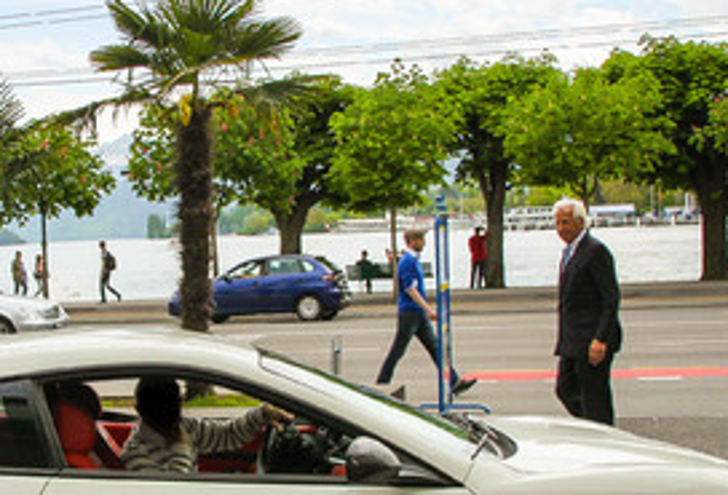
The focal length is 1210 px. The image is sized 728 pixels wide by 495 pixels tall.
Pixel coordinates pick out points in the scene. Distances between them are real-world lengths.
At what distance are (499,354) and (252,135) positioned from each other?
17.7ft

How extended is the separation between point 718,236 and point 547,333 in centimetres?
1922

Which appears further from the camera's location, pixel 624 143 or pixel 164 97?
pixel 624 143

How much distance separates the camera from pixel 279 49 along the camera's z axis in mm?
14061

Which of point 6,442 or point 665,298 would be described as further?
point 665,298

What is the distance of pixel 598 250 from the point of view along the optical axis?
8176 millimetres

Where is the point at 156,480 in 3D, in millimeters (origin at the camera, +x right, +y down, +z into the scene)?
(-649, 732, 3729)

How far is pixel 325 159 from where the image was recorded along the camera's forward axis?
45.5m

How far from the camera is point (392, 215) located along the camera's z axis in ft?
131

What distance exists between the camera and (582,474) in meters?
4.05

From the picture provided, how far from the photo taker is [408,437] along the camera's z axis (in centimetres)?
395

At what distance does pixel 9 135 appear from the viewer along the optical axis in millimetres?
16804

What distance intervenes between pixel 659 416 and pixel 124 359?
7826 mm

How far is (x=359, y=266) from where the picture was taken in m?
43.4

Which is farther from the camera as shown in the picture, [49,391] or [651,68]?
[651,68]

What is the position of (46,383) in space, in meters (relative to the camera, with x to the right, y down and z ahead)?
(-1.03, 0.44, 3.85)

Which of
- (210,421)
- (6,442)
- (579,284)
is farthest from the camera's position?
(579,284)

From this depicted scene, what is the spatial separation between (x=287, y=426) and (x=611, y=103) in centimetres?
3156

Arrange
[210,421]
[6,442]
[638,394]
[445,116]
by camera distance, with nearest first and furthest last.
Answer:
[6,442] < [210,421] < [638,394] < [445,116]

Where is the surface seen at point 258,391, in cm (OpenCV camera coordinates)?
(-34, 46, 386)

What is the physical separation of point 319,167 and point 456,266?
2736cm

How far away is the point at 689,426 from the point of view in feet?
33.3

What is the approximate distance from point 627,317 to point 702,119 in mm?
16786
